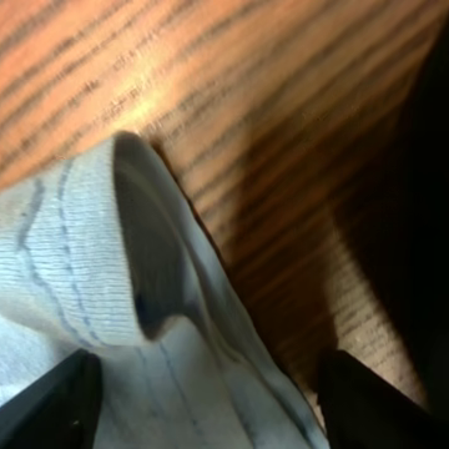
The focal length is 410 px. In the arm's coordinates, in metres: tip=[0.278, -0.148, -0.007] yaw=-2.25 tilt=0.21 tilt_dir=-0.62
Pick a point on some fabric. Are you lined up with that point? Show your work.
Fabric: pixel (72, 266)
Where the gripper would land: (208, 371)
Offset right in the picture ~ -0.024 m
Offset up in the picture ~ 0.032 m
Picture right, in the arm's axes = (cos(yaw), sin(yaw)) = (cos(-2.25), sin(-2.25)) = (-0.628, -0.778)
Picture up, in the arm's axes = (-sin(yaw), cos(yaw)) = (0.778, -0.628)
Move = offset right * picture right + offset up * picture up = -0.024 * (-0.628, -0.778) + 0.032 * (0.778, -0.628) = (0.040, -0.001) m
Goal = tip + move = (0.278, -0.148) + (0.040, -0.001) = (0.318, -0.149) m
Length of the move = sqrt(0.040**2 + (-0.001)**2) = 0.040 m
Lined up (within 0.02 m)? 0.040 >= 0.02, so no
